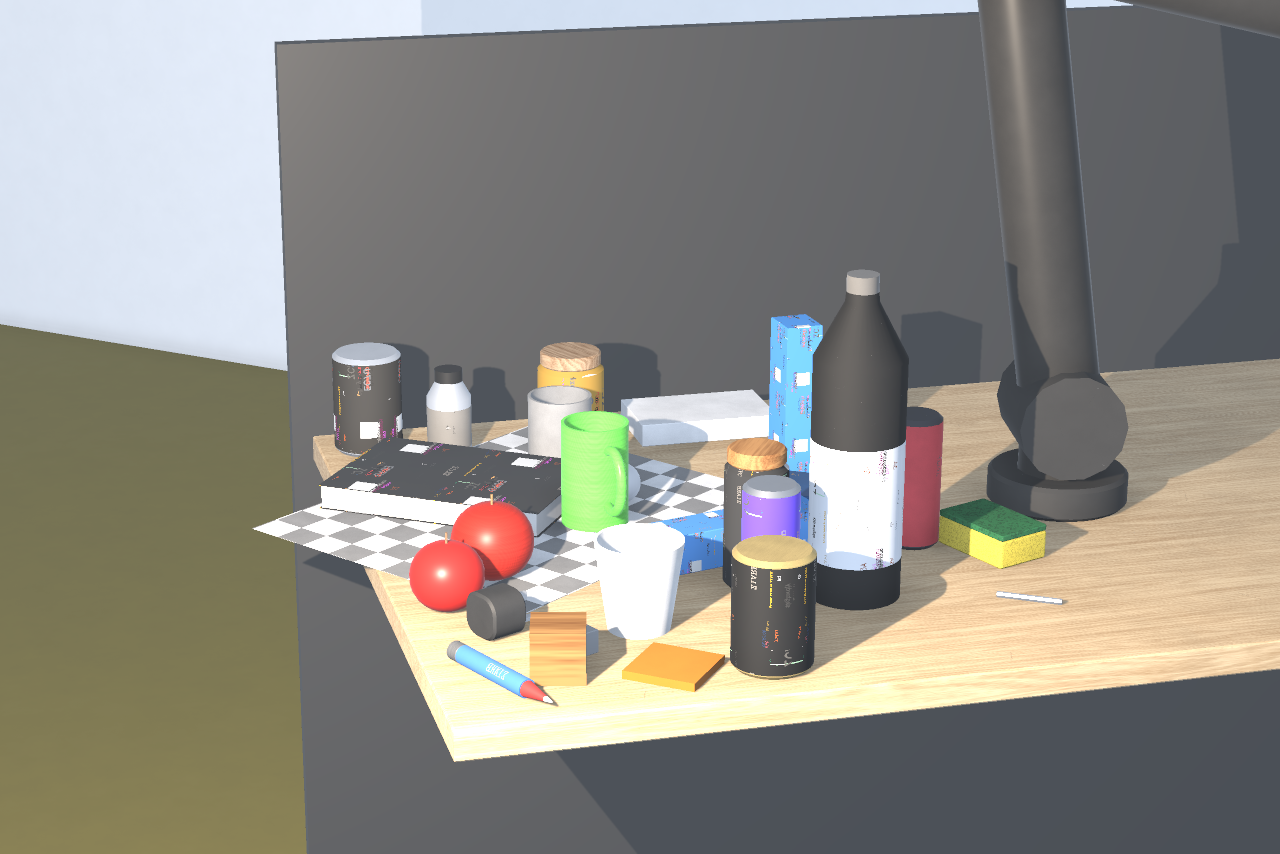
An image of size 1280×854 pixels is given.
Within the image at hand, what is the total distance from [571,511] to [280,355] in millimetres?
3206

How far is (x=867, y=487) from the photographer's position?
2.394 m

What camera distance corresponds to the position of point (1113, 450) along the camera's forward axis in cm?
264.4

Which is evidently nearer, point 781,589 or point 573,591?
point 781,589

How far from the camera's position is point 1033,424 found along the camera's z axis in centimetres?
262.9

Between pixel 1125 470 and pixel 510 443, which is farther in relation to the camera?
pixel 510 443

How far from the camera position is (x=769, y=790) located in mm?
3314

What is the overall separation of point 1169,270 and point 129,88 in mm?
3096

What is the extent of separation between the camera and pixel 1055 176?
8.427 ft

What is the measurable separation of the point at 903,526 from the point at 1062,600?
0.194m

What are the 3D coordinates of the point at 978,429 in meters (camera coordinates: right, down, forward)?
(0.379, 0.003, 2.935)

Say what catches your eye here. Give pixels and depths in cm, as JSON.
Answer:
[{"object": "marker", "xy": [495, 671], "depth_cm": 226.1}, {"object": "can", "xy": [922, 478], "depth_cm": 255.2}]

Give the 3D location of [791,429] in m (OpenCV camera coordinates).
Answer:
(0.157, 0.003, 2.716)

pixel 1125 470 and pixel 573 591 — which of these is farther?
pixel 1125 470

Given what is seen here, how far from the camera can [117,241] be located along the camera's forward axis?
585.3 centimetres

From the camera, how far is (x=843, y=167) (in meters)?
3.079

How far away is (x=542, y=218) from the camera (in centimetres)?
300.1

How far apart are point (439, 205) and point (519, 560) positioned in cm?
62.9
